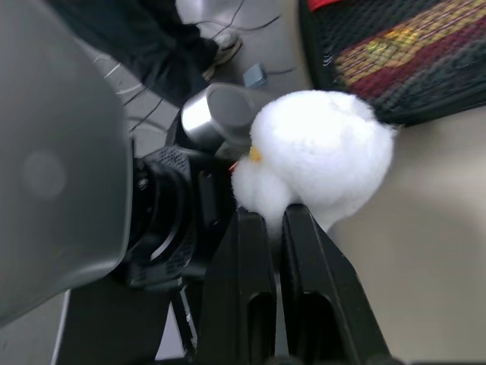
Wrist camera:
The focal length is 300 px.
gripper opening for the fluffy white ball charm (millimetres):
45
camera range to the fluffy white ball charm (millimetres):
77
